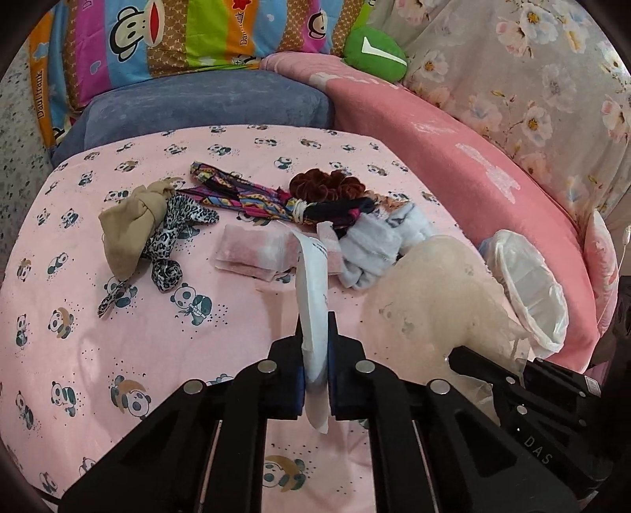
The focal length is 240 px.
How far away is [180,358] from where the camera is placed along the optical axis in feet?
0.471

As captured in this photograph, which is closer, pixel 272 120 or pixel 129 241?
pixel 129 241

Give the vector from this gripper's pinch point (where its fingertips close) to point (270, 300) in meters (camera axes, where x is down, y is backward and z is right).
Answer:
(0.001, -0.061, -0.037)

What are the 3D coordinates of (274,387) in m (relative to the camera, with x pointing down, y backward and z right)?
(0.044, -0.072, -0.014)

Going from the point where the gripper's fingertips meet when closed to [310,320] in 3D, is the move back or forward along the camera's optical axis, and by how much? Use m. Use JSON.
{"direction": "back", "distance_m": 0.034}

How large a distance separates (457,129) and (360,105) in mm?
434

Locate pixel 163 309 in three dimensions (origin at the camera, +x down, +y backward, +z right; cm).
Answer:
(4.2, -16.0, -12.0)

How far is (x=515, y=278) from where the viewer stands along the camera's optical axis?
0.421 metres

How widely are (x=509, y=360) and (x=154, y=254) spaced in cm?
26.7

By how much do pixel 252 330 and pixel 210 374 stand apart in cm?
4.7

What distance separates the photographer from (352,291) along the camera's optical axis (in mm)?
217

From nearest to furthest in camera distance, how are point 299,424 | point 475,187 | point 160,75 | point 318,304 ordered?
point 318,304, point 299,424, point 475,187, point 160,75

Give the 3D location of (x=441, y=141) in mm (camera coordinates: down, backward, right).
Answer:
(-282, -493, 308)

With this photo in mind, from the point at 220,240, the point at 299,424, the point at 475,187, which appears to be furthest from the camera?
the point at 475,187

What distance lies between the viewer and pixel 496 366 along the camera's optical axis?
107 mm

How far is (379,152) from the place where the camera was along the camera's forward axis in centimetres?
43.4

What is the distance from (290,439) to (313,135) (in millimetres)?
434

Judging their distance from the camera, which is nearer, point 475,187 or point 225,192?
point 225,192

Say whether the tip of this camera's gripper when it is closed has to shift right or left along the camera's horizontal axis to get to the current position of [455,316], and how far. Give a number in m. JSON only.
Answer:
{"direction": "right", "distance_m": 0.093}

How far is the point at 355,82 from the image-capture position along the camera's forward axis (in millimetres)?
663

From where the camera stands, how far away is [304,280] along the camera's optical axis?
105mm

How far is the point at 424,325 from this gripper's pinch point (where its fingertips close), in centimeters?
7.8

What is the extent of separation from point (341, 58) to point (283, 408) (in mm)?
1391

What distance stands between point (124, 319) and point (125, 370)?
0.140ft

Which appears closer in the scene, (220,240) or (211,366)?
(211,366)

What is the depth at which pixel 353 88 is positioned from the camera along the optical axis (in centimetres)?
61.1

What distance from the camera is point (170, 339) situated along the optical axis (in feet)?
0.491
